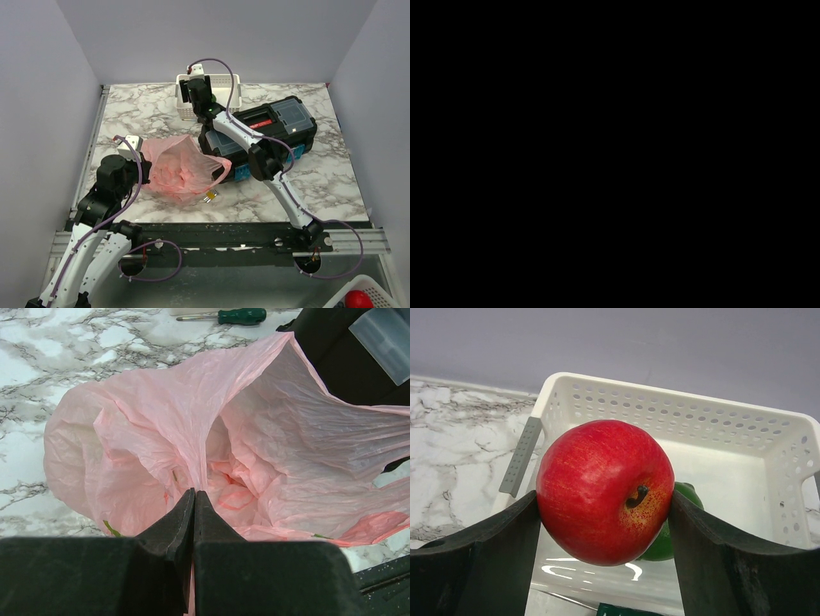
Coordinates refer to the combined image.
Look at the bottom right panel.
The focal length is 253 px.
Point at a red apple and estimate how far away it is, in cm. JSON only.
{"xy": [603, 491], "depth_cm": 10.7}
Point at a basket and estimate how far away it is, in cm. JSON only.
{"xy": [698, 414], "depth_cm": 28.8}
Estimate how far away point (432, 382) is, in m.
0.365
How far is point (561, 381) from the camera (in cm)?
27.4
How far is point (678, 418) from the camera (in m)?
0.298
